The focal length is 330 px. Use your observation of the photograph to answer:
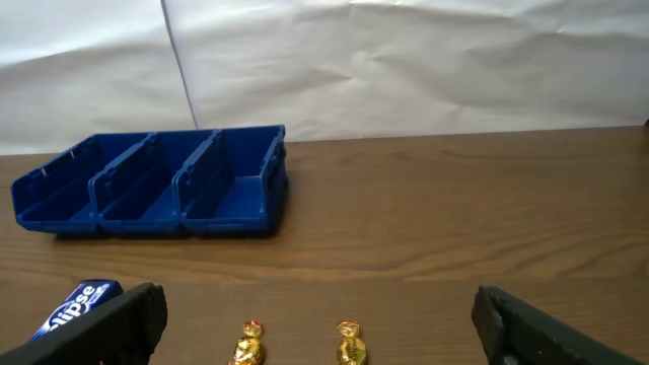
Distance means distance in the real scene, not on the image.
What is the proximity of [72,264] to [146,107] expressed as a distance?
326 mm

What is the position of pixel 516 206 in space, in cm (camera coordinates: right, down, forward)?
(24.1, 2.6, 41.0)

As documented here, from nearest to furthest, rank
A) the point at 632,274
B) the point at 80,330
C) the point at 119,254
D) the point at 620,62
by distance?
the point at 80,330, the point at 632,274, the point at 119,254, the point at 620,62

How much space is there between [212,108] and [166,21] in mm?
150

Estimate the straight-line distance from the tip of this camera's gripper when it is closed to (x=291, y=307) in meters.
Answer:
0.219

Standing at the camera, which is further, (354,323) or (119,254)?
(119,254)

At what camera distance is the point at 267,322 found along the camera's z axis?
28.9cm

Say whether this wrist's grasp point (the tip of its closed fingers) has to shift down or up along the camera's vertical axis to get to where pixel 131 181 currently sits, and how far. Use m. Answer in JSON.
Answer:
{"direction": "up", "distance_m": 0.035}

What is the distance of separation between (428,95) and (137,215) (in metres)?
0.484

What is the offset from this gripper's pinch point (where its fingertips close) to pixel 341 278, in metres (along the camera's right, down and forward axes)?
(0.018, 0.061, 0.228)

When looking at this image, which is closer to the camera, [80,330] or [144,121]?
[80,330]

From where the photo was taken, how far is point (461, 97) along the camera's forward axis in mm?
566

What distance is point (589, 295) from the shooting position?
0.954 ft

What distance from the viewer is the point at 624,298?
11.24 inches

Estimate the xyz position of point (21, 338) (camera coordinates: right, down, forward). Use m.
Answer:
(-0.266, 0.135, 0.292)

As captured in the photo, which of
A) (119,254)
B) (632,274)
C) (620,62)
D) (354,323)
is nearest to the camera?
(354,323)

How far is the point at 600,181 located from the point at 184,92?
652 millimetres

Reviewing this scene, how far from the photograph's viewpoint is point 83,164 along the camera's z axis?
0.466 meters

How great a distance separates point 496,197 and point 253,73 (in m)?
0.419

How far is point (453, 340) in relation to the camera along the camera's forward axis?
263mm

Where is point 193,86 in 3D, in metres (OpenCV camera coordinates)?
(-0.225, -0.172, 0.575)

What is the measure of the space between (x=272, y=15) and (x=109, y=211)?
0.362 meters

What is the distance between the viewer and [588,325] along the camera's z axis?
26.6 cm

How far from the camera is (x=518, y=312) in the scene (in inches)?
3.05

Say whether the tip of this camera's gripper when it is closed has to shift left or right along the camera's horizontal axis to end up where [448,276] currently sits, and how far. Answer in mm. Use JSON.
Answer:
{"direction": "right", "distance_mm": 122}

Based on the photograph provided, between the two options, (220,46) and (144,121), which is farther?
(144,121)

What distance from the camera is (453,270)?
327 mm
